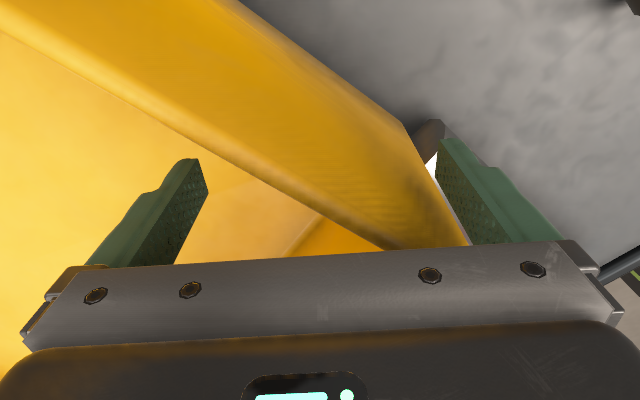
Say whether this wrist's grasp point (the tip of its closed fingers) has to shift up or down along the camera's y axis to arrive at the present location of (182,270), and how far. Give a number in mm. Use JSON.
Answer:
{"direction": "down", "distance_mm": 32}

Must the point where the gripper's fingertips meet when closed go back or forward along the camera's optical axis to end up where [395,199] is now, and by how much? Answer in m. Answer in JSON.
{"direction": "back", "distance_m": 0.030}

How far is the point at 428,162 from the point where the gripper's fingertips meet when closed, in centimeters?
11.0

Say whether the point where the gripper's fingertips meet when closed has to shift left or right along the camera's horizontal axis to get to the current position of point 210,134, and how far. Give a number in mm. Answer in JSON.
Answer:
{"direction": "left", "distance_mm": 28}

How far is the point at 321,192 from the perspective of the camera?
0.101 metres

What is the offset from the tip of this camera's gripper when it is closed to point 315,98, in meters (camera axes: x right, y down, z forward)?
(-0.001, -0.034, 0.004)

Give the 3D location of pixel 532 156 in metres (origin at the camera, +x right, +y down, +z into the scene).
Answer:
(0.182, -0.037, 0.293)

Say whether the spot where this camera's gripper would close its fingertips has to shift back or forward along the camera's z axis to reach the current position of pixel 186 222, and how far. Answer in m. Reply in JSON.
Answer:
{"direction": "back", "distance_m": 0.021}

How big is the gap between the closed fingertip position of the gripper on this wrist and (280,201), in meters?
0.150

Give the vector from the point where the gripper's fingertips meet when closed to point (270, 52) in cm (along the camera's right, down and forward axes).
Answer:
(-2.5, -6.1, 1.5)

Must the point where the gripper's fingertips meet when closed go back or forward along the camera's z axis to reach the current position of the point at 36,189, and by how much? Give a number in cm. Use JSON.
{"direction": "forward", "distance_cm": 13.7}

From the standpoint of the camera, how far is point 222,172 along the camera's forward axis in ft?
0.956

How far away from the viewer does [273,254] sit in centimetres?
34.4

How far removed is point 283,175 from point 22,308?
0.457 metres

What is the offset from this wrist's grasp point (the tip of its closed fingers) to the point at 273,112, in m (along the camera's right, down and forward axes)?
(-0.016, -0.015, -0.042)

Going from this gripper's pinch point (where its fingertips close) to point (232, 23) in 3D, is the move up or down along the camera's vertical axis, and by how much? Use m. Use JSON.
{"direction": "up", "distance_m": 0.074}

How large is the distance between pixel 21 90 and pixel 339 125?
25.2 centimetres

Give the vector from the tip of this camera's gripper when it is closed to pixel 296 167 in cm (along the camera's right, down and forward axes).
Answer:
(-0.6, 0.6, -6.2)

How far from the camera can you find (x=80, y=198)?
12.03 inches

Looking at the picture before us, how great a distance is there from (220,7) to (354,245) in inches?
6.47
